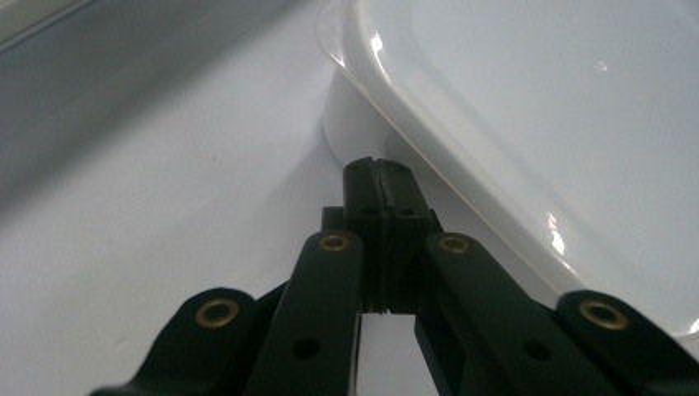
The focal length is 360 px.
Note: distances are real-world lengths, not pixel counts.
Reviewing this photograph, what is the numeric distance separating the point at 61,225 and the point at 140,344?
0.04 metres

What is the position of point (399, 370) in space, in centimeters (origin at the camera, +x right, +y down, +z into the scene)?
(1.8, 6.2, 12.9)

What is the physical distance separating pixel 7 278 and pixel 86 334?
0.03 m

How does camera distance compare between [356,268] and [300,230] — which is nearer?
[356,268]

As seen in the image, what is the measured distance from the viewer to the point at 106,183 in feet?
0.39

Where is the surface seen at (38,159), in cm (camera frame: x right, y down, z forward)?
(-10.1, -1.3, 11.5)

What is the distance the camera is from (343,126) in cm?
13.8

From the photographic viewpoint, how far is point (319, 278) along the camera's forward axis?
67 mm

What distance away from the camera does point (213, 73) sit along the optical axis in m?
0.14

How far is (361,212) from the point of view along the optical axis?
0.09 meters

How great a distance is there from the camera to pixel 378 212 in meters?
0.09

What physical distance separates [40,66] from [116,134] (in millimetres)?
34

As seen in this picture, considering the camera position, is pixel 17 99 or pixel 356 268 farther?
pixel 17 99

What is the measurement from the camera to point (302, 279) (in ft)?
0.22

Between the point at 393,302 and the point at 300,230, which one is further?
the point at 300,230

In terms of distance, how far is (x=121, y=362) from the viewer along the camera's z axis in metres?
0.11

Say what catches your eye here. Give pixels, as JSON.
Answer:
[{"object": "wall", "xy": [350, 131]}]
